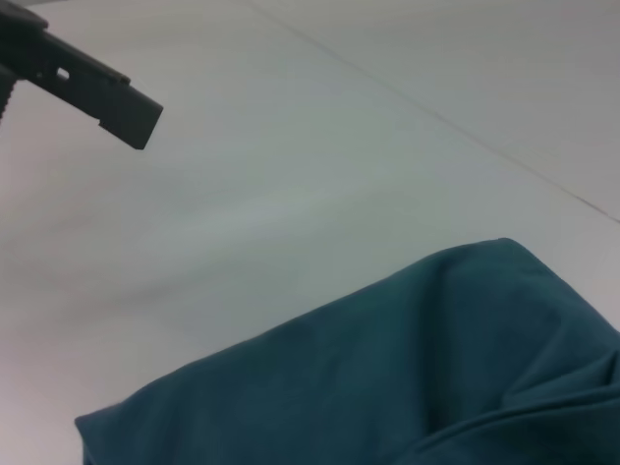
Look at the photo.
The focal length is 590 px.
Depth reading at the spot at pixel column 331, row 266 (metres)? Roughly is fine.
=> 0.34 m
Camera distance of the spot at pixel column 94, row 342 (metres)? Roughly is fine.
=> 0.29 m
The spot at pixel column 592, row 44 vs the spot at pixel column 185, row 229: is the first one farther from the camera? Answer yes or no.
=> Yes
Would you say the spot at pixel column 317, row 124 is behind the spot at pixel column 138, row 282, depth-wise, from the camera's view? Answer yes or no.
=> Yes
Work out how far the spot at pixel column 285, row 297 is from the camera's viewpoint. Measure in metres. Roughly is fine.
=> 0.32 m
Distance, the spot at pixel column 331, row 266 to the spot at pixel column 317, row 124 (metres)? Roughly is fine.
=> 0.17 m
